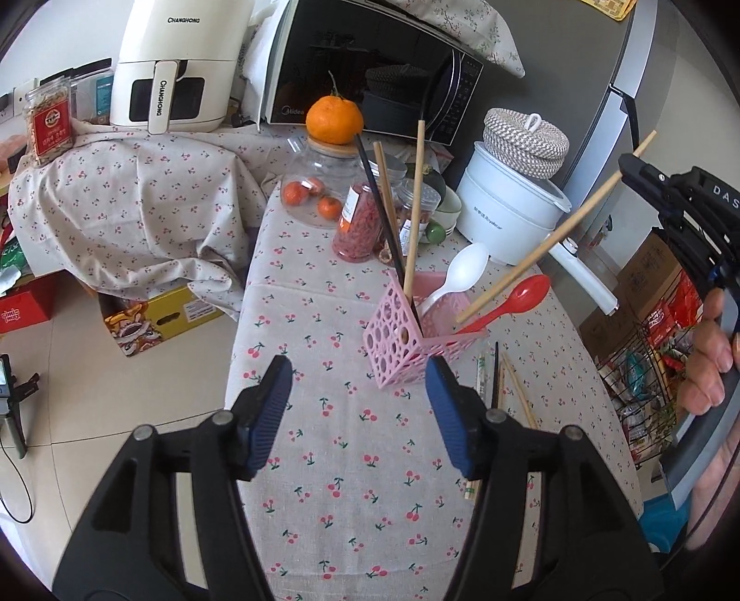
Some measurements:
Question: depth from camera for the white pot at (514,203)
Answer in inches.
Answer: ~16.5 inches

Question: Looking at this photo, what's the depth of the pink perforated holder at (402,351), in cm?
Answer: ~23.0 centimeters

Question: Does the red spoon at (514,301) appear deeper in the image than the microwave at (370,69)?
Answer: no

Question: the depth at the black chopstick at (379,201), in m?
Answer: ~0.203 meters

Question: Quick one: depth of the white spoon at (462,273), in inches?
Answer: ~9.8 inches

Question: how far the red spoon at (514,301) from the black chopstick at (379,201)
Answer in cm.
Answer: ~13.5 centimeters

